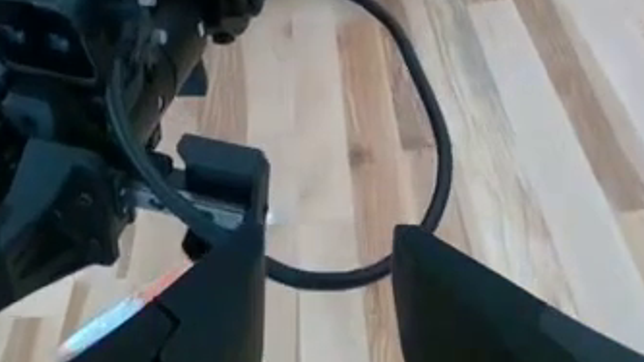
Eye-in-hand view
Work out how far pixel (180, 297) is from pixel (627, 60). (in m) Roughly is fine. -> 0.55 m
what depth is pixel (117, 59) at
(in m) Roughly is fine. -> 0.23 m
What distance is there between pixel (565, 41) and pixel (302, 262)? (in m) Roughly is fine. -> 0.32 m
